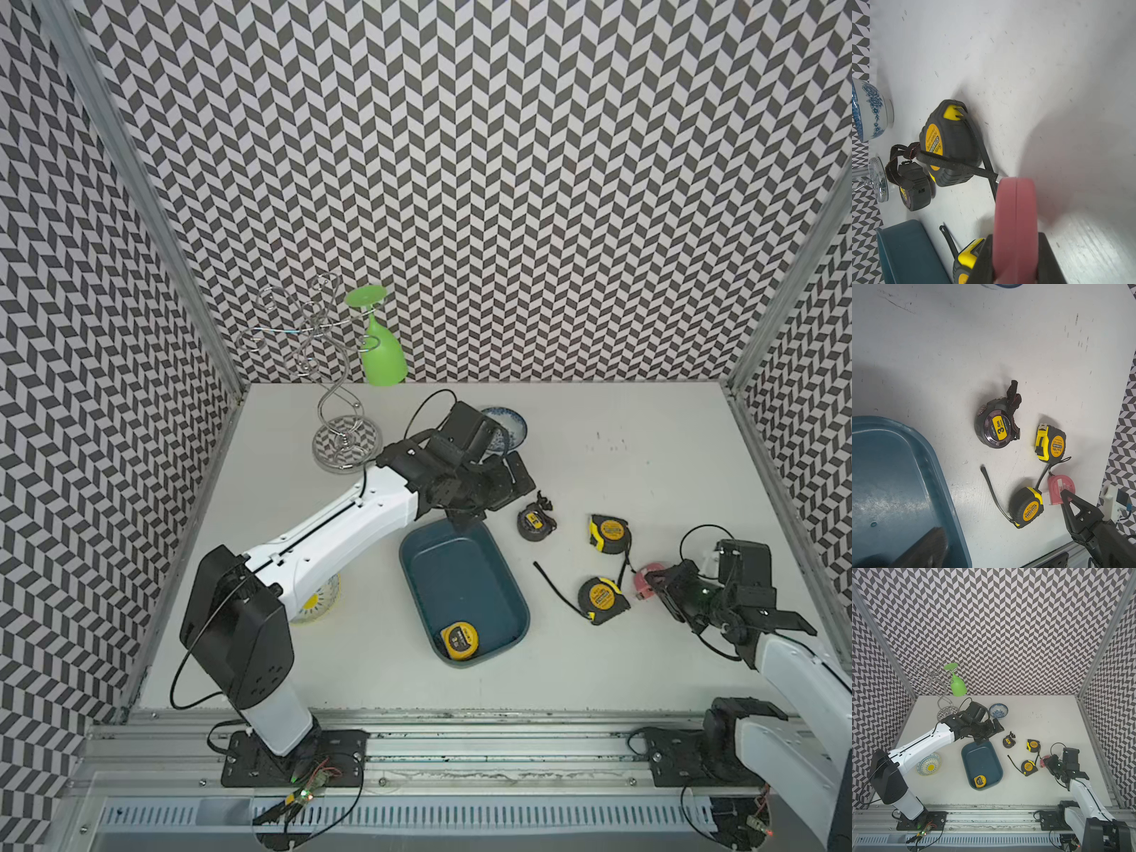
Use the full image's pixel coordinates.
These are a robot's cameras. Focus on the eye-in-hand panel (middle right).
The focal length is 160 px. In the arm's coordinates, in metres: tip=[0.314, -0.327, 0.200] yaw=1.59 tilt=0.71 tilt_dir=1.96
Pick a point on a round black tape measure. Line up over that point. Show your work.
Round black tape measure: at (996, 429)
Where the gripper would land: (942, 460)
Gap right in the image ≈ 0.085 m
Gap up in the image ≈ 0.023 m
Image right, in the arm's axes = (cos(yaw), sin(yaw)) = (cos(1.59), sin(1.59)) = (-0.019, 1.000)
Image up, in the arm's axes = (-sin(yaw), cos(yaw)) = (-1.000, -0.019)
Move = gap right × image right + gap up × image up = 0.085 × (-0.019, 1.000) + 0.023 × (-1.000, -0.019) = (-0.025, 0.085) m
Goal = tip + move = (0.314, -0.327) + (-0.025, 0.085) = (0.289, -0.242) m
Distance to move = √((-0.025)² + 0.085²) = 0.089 m
Already lined up (within 0.02 m)? 0.089 ≥ 0.02, so no
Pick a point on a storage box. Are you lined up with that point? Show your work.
Storage box: at (856, 484)
Where the gripper would land: (942, 460)
Gap right in the image ≈ -0.083 m
Gap up in the image ≈ -0.021 m
Image right, in the arm's axes = (cos(yaw), sin(yaw)) = (cos(1.59), sin(1.59)) = (-0.019, 1.000)
Image up, in the arm's axes = (-sin(yaw), cos(yaw)) = (-1.000, -0.019)
Move = gap right × image right + gap up × image up = -0.083 × (-0.019, 1.000) + (-0.021) × (-1.000, -0.019) = (0.023, -0.083) m
Goal = tip + move = (0.314, -0.327) + (0.023, -0.083) = (0.337, -0.410) m
Distance to move = √(0.023² + (-0.083)²) = 0.086 m
Lined up (within 0.02 m)? 0.086 ≥ 0.02, so no
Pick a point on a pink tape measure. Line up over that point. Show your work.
Pink tape measure: at (1058, 487)
Where the gripper would land: (942, 460)
Gap right in the image ≈ 0.253 m
Gap up in the image ≈ -0.127 m
Image right, in the arm's axes = (cos(yaw), sin(yaw)) = (cos(1.59), sin(1.59)) = (-0.019, 1.000)
Image up, in the arm's axes = (-sin(yaw), cos(yaw)) = (-1.000, -0.019)
Move = gap right × image right + gap up × image up = 0.253 × (-0.019, 1.000) + (-0.127) × (-1.000, -0.019) = (0.122, 0.255) m
Goal = tip + move = (0.314, -0.327) + (0.122, 0.255) = (0.436, -0.072) m
Distance to move = √(0.122² + 0.255²) = 0.283 m
Already lined up (within 0.02 m)? 0.283 ≥ 0.02, so no
